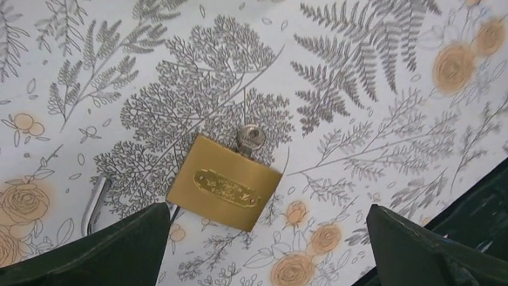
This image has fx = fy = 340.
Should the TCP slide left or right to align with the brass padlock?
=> Left
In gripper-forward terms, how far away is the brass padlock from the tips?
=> Around 59mm
